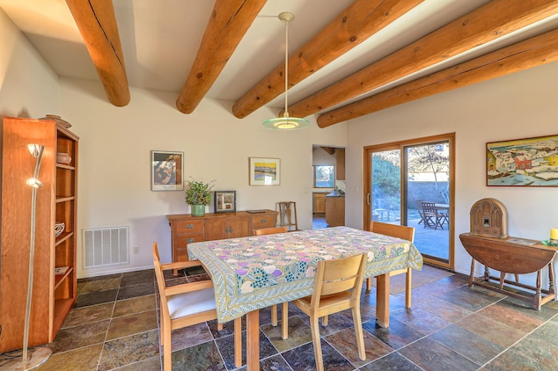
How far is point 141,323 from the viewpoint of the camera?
2.43 m

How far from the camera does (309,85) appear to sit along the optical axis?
3702 mm

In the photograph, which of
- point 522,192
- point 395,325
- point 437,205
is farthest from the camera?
point 437,205

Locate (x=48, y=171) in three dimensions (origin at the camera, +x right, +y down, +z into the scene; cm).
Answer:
(-182, -11, 208)

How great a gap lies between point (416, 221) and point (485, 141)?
160cm

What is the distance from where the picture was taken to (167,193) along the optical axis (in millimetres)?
4014

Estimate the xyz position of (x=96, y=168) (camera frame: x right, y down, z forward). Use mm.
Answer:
(-2513, -237, 3623)

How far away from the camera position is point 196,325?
2.39 metres

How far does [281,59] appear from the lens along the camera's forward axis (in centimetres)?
288

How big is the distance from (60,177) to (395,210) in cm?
483

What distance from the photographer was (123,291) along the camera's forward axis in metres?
3.12

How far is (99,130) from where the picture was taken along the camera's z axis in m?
3.63

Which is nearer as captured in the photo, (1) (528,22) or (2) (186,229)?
(1) (528,22)

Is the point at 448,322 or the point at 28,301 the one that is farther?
the point at 448,322

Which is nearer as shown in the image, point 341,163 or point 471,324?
point 471,324

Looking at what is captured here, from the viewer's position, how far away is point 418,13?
209 centimetres

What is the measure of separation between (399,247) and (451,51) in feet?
5.67

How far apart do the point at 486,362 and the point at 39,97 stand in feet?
15.3

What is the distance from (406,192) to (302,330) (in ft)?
10.6

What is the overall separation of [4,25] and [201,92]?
1.64 m

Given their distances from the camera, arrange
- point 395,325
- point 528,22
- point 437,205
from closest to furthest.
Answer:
1. point 528,22
2. point 395,325
3. point 437,205

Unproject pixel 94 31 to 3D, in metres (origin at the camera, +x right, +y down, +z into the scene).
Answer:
(-1.29, -1.08, 1.83)

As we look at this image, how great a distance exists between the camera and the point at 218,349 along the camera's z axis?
6.72 feet
